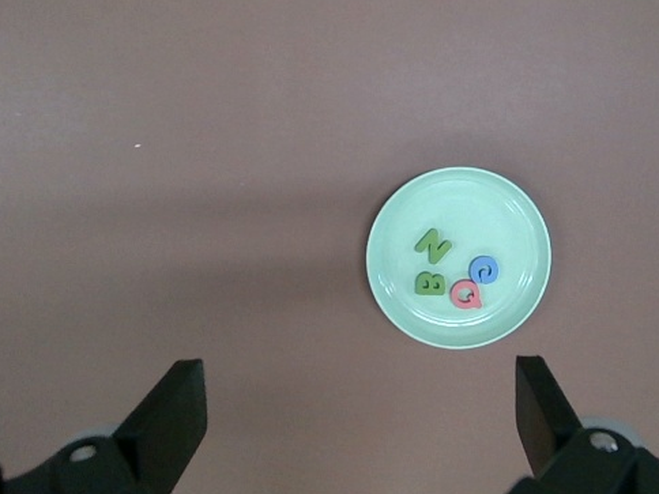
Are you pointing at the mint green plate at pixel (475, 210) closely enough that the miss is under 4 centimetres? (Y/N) N
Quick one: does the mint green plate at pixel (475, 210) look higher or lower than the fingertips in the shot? higher
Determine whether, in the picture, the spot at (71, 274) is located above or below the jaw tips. above
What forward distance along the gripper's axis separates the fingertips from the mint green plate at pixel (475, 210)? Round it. 0.41 metres
